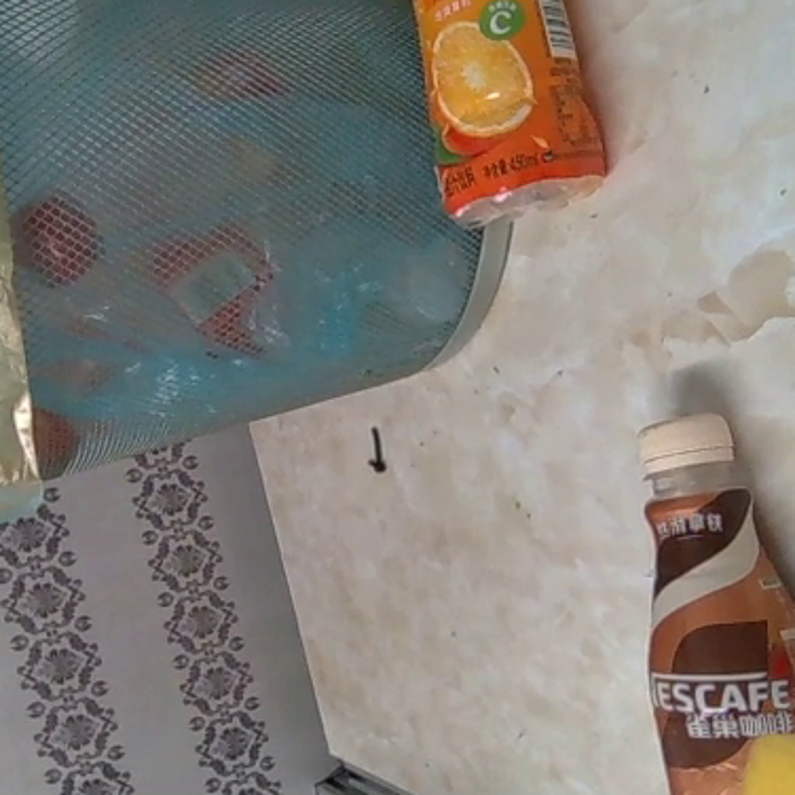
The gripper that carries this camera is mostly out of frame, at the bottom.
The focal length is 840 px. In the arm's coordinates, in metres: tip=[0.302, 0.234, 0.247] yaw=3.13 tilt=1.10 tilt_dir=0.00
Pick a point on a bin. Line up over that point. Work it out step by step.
Bin: at (178, 201)
Spot straight below the gripper: right of the picture
Offset right in the picture ~ -0.260 m
Offset up in the picture ~ 0.022 m
Picture right, in the arm's axes = (cos(yaw), sin(yaw)) = (cos(3.13), sin(3.13)) = (-1.000, 0.012)
Picture up, in the arm's axes = (-sin(yaw), cos(yaw)) = (-0.012, -1.000)
Move = offset right * picture right + offset up * picture up = -0.260 * (-1.000, 0.012) + 0.022 * (-0.012, -1.000) = (0.260, -0.025) m
Goal = tip + move = (0.302, 0.234) + (0.260, -0.025) = (0.562, 0.209) m
Length of the move = sqrt(0.260**2 + (-0.025)**2) = 0.261 m
Lined up to begin with (within 0.02 m)? 0.261 >= 0.02, so no
